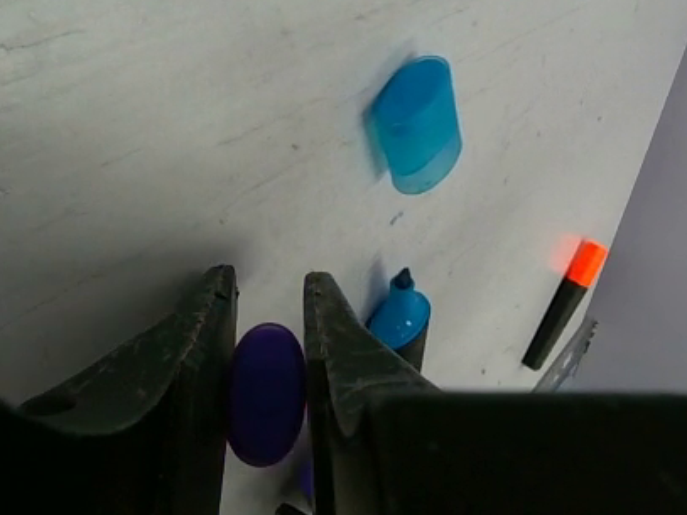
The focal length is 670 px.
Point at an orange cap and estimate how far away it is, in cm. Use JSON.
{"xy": [586, 264], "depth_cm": 48.5}
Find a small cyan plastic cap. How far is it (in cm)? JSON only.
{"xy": [414, 110], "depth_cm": 17.1}
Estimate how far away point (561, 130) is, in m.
0.329
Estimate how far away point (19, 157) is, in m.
0.100
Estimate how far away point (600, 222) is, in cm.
51.5
